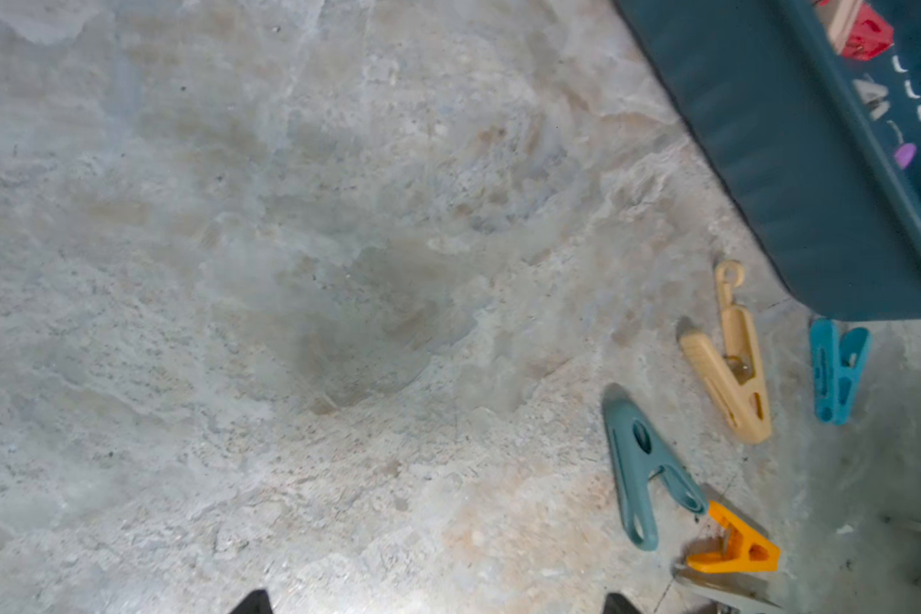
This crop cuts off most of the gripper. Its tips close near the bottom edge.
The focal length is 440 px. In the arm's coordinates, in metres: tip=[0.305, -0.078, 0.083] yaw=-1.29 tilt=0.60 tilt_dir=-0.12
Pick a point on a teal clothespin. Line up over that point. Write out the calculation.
Teal clothespin: at (838, 355)
Going straight down, the gripper lands at: (386, 514)
Offset right in the image ≈ 0.221 m
Offset up in the image ≈ 0.058 m
Image right, in the arm's axes = (cos(yaw), sin(yaw)) = (cos(-1.29), sin(-1.29)) = (0.277, -0.961)
Image up, in the arm's axes = (-sin(yaw), cos(yaw)) = (0.961, 0.277)
Move = offset right · image right + offset up · image up = 0.221 · (0.277, -0.961) + 0.058 · (0.961, 0.277) = (0.117, -0.196) m
New position = tip + move = (0.305, -0.078) + (0.117, -0.196) = (0.422, -0.274) m
Length of the move = √(0.117² + (-0.196)²) = 0.228 m
Already lined up (within 0.02 m)? 0.228 ≥ 0.02, so no
